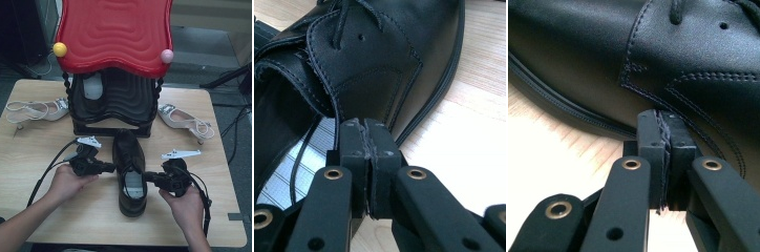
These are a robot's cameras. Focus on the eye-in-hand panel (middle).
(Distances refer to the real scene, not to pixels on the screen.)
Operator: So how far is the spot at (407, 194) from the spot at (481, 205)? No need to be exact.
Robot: 4 inches.
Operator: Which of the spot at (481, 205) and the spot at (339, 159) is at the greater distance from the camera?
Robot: The spot at (481, 205).
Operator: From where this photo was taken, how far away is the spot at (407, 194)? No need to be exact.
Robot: 3 inches.
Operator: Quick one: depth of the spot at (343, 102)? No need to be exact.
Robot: 4 inches.
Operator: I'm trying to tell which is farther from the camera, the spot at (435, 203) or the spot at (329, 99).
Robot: The spot at (329, 99).
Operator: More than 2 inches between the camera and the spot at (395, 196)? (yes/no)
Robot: Yes.
